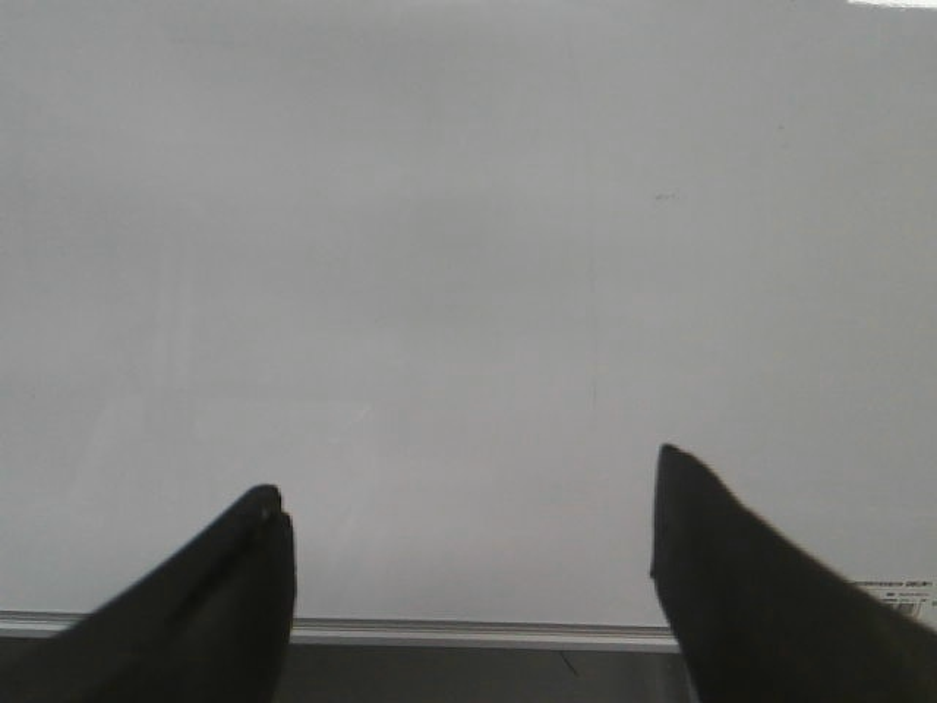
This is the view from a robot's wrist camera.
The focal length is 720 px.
Is the pointing axis of your fingers within 22 mm of the large glossy white-grey whiteboard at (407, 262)? Reply YES or NO.
NO.
In the approach direction, what's the distance between the fingertips and the large glossy white-grey whiteboard? No need to be exact.
About 215 mm.
